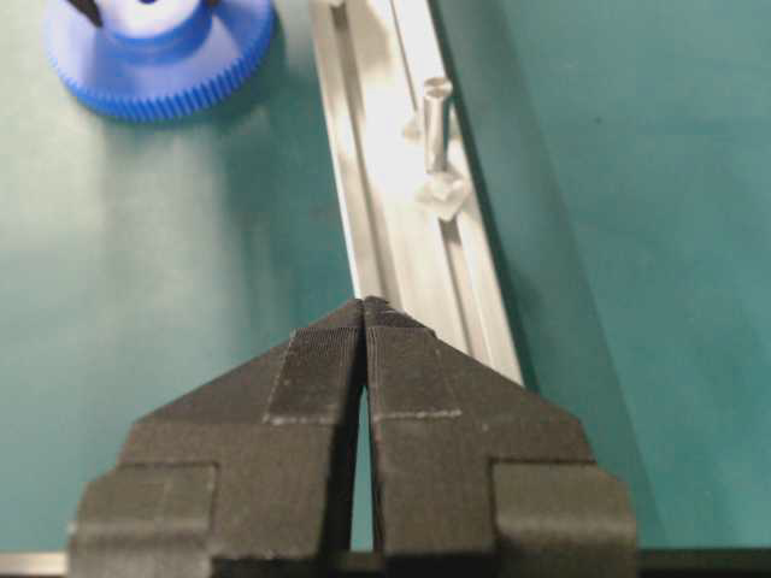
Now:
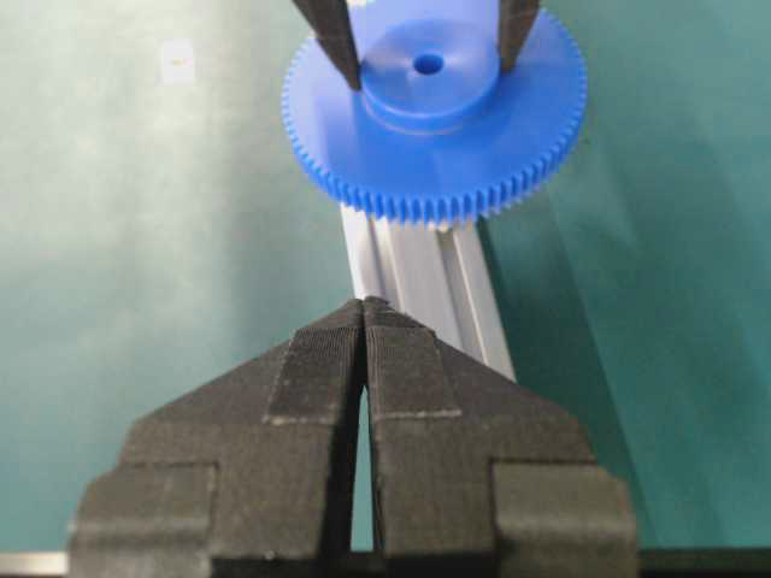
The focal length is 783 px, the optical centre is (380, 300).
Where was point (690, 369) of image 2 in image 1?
[700, 364]
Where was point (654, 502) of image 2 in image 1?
[663, 503]
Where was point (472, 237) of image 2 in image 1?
[477, 227]
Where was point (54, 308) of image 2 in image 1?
[39, 299]
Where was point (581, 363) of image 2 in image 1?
[588, 357]
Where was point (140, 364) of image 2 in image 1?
[131, 359]
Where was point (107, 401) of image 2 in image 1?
[98, 398]
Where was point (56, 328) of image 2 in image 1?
[41, 320]
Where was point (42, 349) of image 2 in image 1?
[28, 343]
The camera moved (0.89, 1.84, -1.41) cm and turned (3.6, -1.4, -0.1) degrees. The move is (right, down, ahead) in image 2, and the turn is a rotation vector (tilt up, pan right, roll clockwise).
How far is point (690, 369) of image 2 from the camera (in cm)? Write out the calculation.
Same point in image 1: (700, 364)
Lens distortion: small
Corrected for the turn = (700, 364) rotated by (-3.6, 1.4, 0.1) degrees = (725, 415)
Shift in y = 415 - 369 = 46 px
Pixels from centre = 415 - 300 = 115 px
Depth = (focal length × move down - pixels from centre × move ahead) / shift = (783 × 1.84 - 115 × (-1.41)) / 46 = (1440.72 - (-162.15)) / 46 = 1602.87 / 46 = 34.8 cm
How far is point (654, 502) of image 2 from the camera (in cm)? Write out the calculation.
Same point in image 1: (663, 503)
Lens distortion: small
Corrected for the turn = (663, 503) rotated by (-3.6, 1.4, 0.1) degrees = (690, 559)
Shift in y = 559 - 502 = 57 px
Pixels from centre = 559 - 300 = 259 px
Depth = (focal length × move down - pixels from centre × move ahead) / shift = (783 × 1.84 - 259 × (-1.41)) / 57 = (1440.72 - (-365.19)) / 57 = 1805.91 / 57 = 31.7 cm
